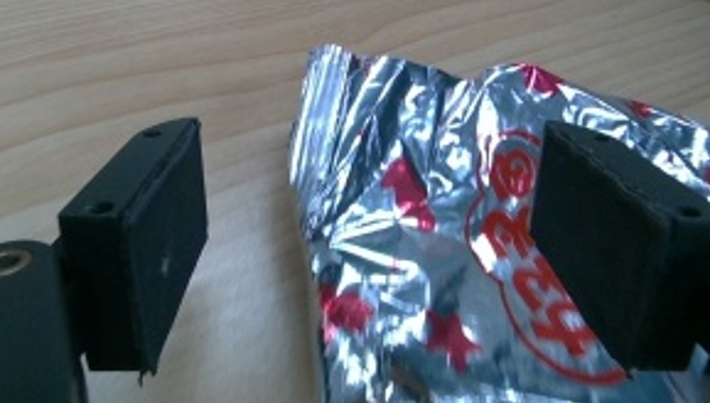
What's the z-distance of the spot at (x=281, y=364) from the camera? About 126 mm.
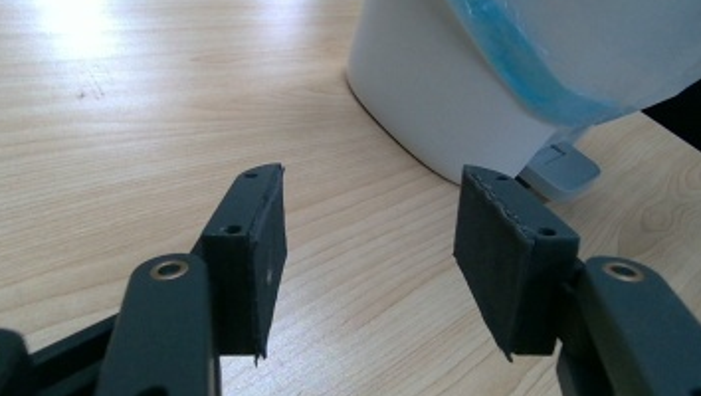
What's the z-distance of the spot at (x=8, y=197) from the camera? About 198 mm.
